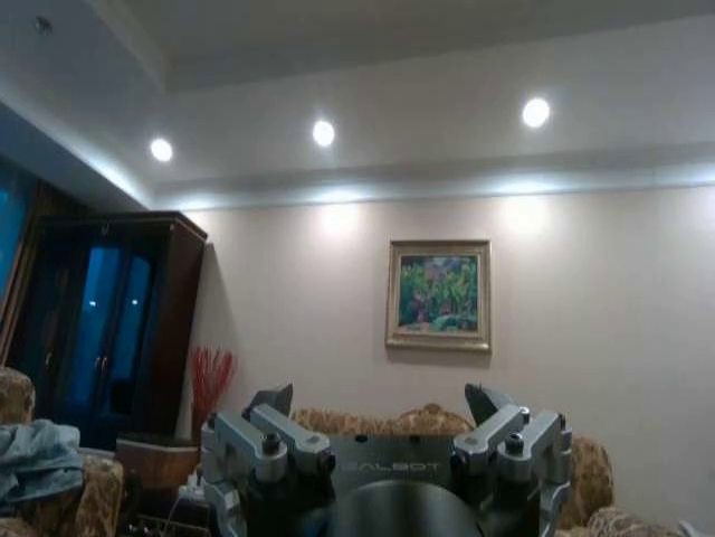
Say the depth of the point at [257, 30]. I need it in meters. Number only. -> 2.232
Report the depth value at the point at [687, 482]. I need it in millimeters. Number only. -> 2115
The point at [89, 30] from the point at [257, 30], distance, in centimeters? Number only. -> 100.6
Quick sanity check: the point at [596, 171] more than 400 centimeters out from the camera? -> No
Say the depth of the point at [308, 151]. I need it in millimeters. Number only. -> 2970
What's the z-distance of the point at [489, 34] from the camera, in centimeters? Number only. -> 203.5
